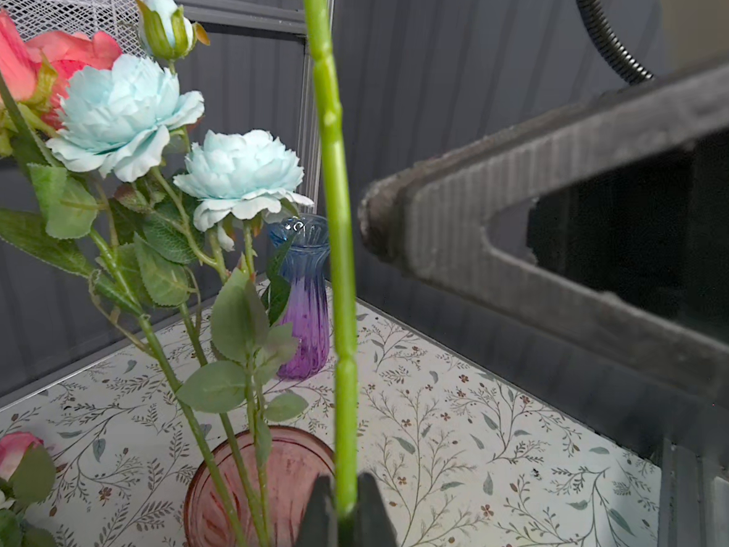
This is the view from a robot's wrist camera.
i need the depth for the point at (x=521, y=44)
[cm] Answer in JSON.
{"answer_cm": 58.9}
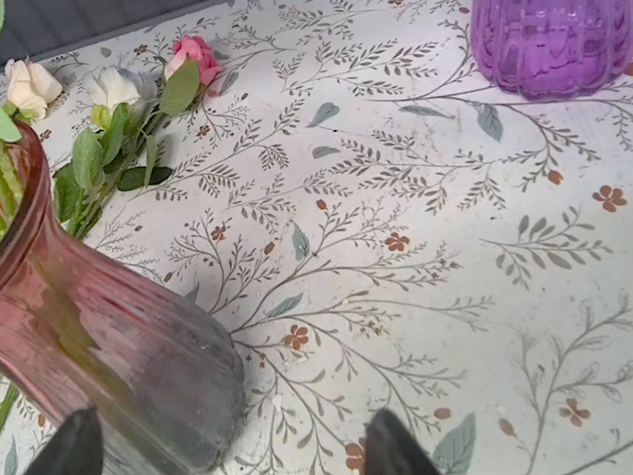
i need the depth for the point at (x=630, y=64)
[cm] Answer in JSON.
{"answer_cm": 39.6}
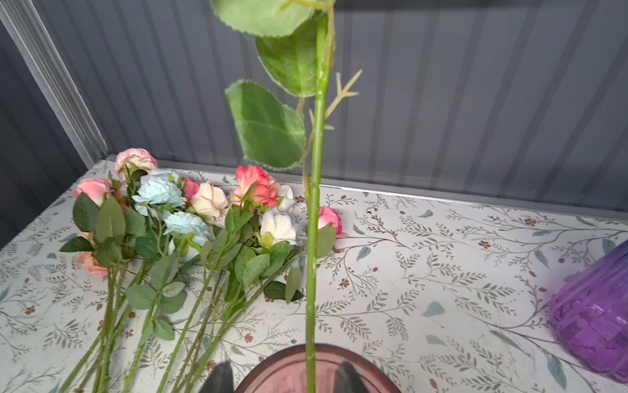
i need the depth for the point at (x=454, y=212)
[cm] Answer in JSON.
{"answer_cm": 54.6}
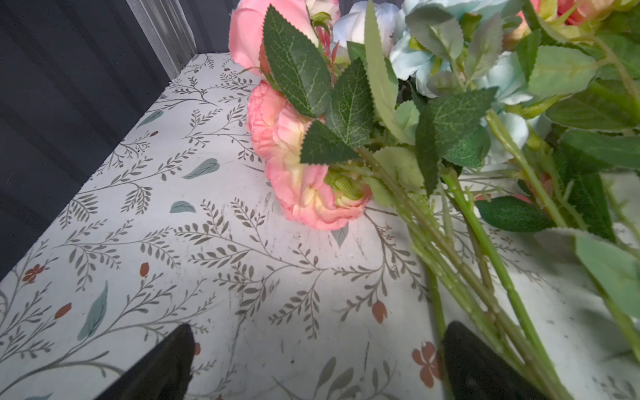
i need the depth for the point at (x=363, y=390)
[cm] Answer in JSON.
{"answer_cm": 12.3}
